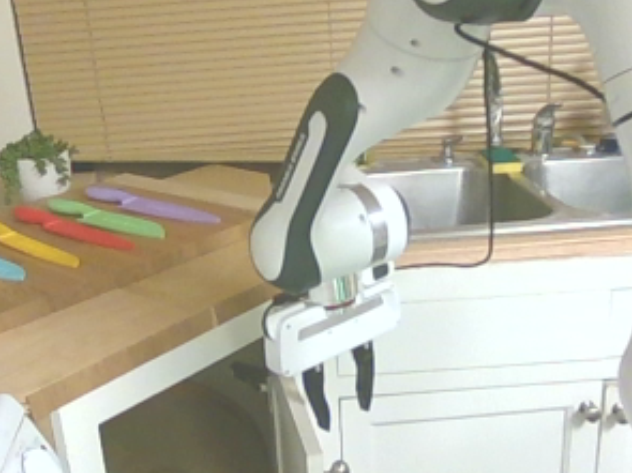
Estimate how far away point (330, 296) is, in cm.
101.2
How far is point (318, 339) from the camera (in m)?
1.035
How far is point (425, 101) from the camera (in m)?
0.755
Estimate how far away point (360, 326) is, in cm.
107.3
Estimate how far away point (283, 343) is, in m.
1.005
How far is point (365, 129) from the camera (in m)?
0.768
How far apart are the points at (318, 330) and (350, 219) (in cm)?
19.0
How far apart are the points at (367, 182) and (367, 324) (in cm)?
21.8
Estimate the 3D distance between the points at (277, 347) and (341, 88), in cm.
35.3
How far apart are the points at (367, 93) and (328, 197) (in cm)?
11.6
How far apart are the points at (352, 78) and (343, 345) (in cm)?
39.9
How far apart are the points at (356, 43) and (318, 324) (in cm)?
37.8
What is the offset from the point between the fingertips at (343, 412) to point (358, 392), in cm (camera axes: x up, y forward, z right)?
2.3, 1.4, 2.1
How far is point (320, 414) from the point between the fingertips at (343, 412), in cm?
4.2
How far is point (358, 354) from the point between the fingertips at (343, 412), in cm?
7.9
